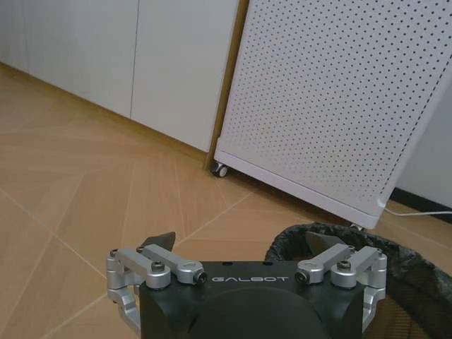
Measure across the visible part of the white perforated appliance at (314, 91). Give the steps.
True size ≈ 53.8 cm
Endpoints: (235, 74), (429, 118)
Size in pixels = √((429 − 235)² + (118 − 74)²) = 199 px
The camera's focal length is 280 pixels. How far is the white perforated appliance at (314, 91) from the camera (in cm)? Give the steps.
Depth = focal length × true size ÷ size in pixels = 280 × 53.8 ÷ 199 = 75.7 cm
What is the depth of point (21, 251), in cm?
53.3
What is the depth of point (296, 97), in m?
0.80
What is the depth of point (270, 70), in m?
0.82
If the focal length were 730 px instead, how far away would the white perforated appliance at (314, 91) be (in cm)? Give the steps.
Depth = focal length × true size ÷ size in pixels = 730 × 53.8 ÷ 199 = 197.4 cm
